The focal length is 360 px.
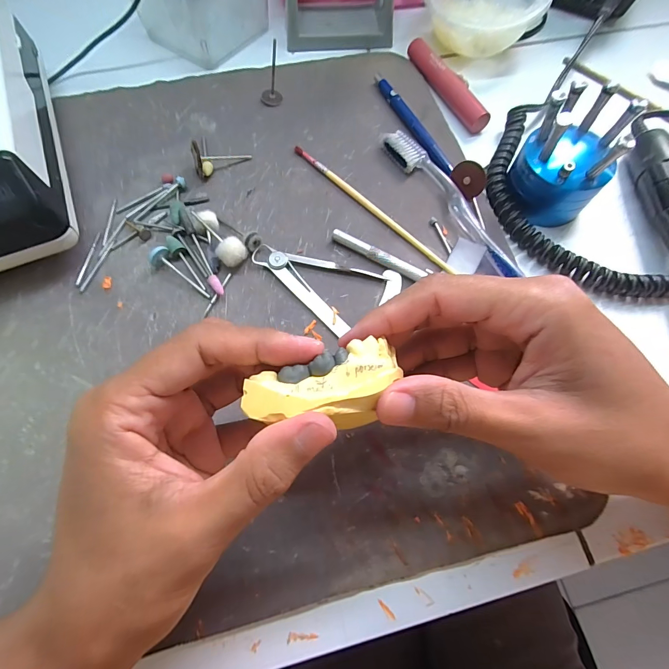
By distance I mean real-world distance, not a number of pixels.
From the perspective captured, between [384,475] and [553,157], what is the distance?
0.25 metres

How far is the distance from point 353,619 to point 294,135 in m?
0.32

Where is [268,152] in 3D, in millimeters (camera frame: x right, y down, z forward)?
(-51, -143, 281)

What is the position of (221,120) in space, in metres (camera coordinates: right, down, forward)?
(-0.093, -0.176, 0.294)

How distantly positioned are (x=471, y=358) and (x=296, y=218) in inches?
6.20

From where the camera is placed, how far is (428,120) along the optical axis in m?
0.30

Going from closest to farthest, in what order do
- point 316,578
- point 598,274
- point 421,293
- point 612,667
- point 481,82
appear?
point 421,293 < point 316,578 < point 598,274 < point 481,82 < point 612,667

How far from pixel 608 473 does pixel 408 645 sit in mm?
366

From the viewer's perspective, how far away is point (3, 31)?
0.24m

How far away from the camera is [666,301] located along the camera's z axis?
236 millimetres

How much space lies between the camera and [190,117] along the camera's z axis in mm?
294

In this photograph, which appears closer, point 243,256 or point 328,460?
point 328,460

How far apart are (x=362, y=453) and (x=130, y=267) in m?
0.19

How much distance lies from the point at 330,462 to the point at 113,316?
0.16 m

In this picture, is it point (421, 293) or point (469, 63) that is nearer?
point (421, 293)

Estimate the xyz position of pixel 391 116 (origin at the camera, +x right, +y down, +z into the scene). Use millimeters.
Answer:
(47, -180, 296)

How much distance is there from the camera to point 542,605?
1.100 ft

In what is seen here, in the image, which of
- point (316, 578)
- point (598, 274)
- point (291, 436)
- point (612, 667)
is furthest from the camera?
point (612, 667)

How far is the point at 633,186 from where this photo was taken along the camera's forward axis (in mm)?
264

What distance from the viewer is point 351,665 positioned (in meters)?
0.37

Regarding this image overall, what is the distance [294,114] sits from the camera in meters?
0.30

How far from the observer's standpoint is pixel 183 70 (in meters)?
0.32

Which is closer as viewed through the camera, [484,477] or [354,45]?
[484,477]
